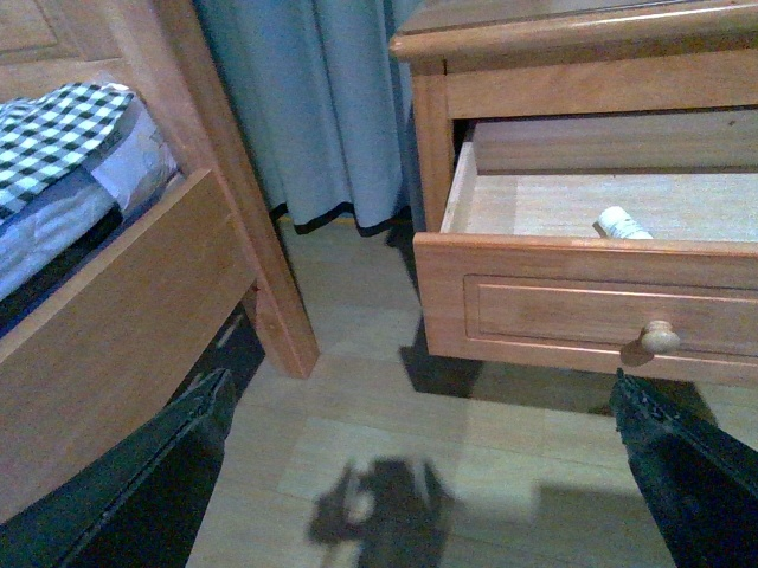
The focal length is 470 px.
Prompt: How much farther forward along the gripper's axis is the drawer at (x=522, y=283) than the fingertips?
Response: 23.8 cm

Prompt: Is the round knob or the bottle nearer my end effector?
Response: the round knob

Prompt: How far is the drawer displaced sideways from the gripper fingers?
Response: right 10.2 cm

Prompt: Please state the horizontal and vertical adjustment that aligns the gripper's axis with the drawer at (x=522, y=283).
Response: right 10.2 cm, then down 10.6 cm

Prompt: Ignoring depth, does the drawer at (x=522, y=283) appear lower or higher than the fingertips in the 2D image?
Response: higher

